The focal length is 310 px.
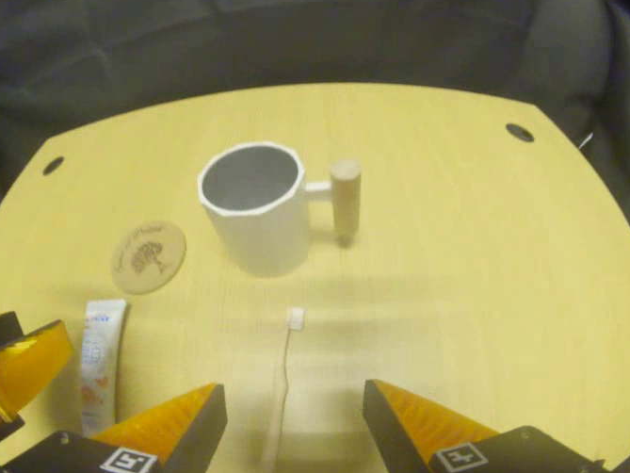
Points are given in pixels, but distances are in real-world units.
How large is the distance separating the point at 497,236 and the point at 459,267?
77mm

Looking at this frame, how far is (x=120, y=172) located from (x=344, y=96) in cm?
37.7

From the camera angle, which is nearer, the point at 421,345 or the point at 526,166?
the point at 421,345

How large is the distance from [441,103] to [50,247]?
656mm

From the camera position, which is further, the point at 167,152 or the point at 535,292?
the point at 167,152

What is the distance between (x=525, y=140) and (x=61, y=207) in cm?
73.8

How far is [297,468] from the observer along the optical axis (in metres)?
0.160

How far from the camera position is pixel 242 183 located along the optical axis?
0.246m

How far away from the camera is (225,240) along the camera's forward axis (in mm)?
222

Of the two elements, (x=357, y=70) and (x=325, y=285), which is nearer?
(x=325, y=285)

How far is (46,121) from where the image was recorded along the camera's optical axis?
60.7 cm

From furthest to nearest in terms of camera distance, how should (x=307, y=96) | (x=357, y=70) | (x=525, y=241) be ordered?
(x=357, y=70) → (x=307, y=96) → (x=525, y=241)

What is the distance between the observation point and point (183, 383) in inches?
7.81

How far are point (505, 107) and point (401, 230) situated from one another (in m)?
0.505

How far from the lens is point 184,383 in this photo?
19.8 centimetres

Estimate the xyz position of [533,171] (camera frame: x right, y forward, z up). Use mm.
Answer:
(336, 383, 128)

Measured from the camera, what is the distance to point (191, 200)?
32.0cm

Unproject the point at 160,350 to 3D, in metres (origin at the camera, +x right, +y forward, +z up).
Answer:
(-0.125, 0.214, -0.103)

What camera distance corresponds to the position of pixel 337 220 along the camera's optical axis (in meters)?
0.244

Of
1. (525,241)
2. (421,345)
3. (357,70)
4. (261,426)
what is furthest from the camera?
(357,70)

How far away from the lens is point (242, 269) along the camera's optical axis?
0.857 feet

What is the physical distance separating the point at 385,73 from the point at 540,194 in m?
0.444

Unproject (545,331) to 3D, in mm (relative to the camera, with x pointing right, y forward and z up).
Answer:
(221, 220, -88)
